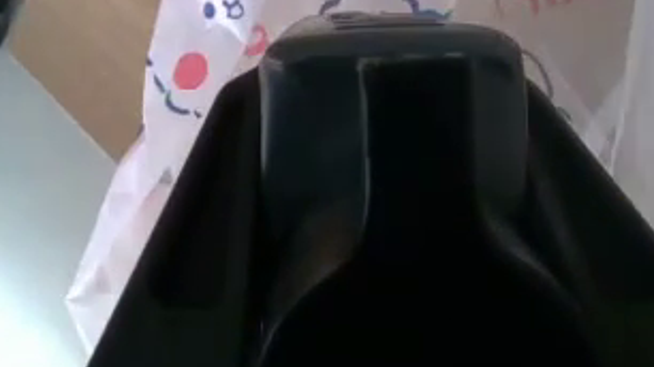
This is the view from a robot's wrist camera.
what depth is the point at x=65, y=48 at
Measure in cm. Use a full sentence. The picture puts the point at x=65, y=48 at a depth of 48.3 cm.
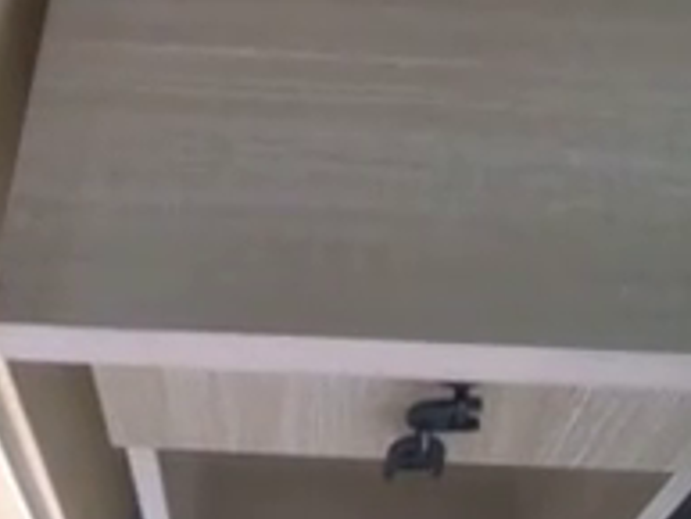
what depth is the point at x=109, y=12 at
Measure in cm. Use a full sentence. The picture puts the point at x=109, y=12 at a depth of 47.8 cm.
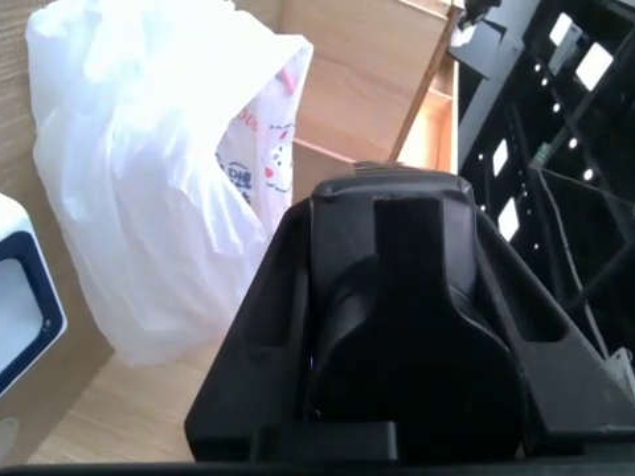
what depth is the point at x=379, y=66 at
Measure in cm. Use a full sentence. The picture puts the point at x=379, y=66 at a depth of 69.2 cm.
